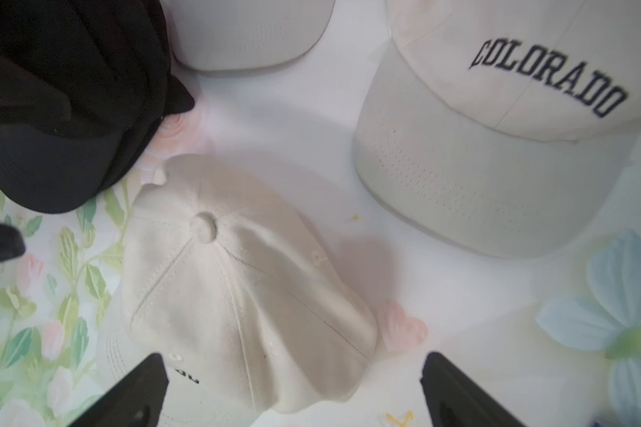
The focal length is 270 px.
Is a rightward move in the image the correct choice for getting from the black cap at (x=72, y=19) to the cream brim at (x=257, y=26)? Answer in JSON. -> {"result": "yes"}
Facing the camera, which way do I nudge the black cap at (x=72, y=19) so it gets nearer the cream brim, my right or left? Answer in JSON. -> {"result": "left"}
